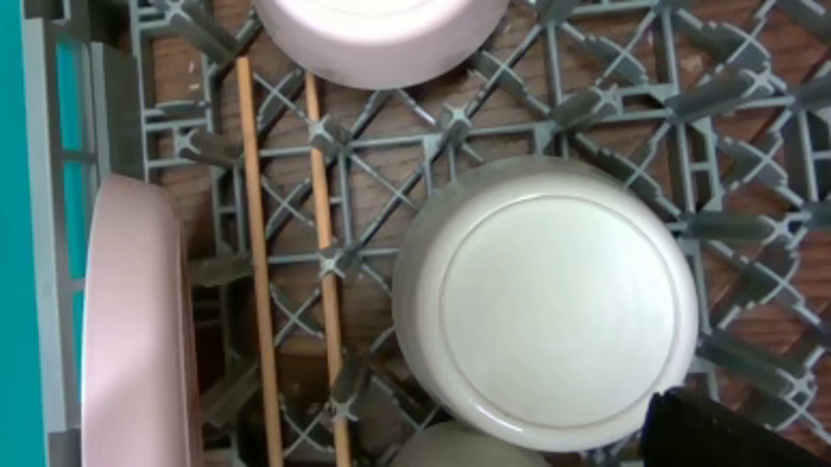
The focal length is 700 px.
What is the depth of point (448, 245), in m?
0.250
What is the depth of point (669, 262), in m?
0.239
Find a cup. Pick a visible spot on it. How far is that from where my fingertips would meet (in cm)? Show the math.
Where the fingertips would meet: at (313, 423), depth ≈ 9.5 cm
Cup: at (542, 277), depth ≈ 24.3 cm
Ahead = object depth - fingertip depth = 24.3 - 9.5 = 14.8 cm
Right of the fingertips ≈ 8.0 cm
Down from the fingertips ≈ 0.3 cm
Straight-line distance = √(ahead² + right² + down²) = √(14.8² + 8.0² + 0.3²) = 16.8 cm
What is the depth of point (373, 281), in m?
0.337
